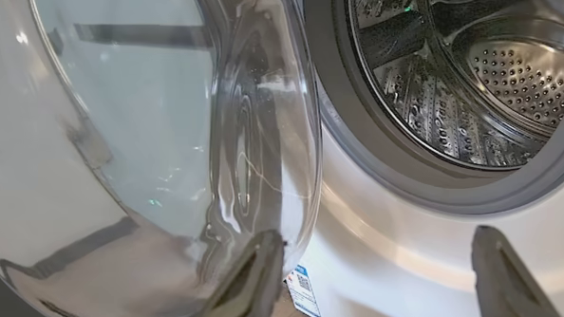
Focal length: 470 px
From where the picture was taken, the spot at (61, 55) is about 24.9 centimeters away.
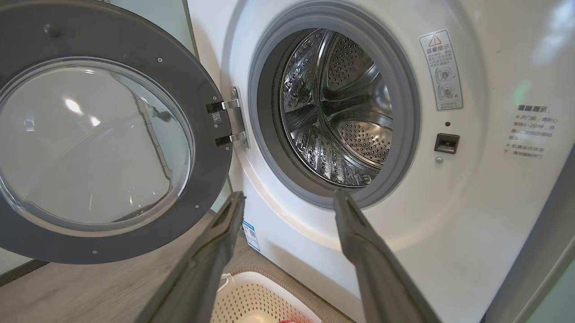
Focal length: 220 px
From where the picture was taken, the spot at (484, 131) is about 21.6 centimeters away.
